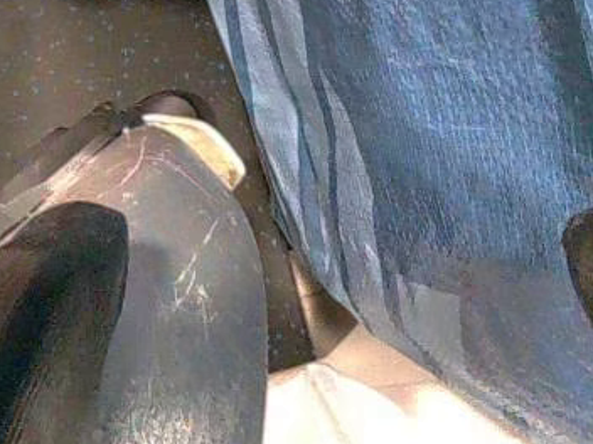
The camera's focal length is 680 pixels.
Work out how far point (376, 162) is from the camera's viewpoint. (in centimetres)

Depth: 23 centimetres.

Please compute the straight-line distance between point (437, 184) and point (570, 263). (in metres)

It comes to 0.09 metres.

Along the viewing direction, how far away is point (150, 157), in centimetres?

About 22 centimetres.

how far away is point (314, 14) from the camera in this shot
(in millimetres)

It's 227 millimetres away.

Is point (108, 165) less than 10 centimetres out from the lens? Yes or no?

No.

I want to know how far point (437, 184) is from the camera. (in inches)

8 inches, roughly.

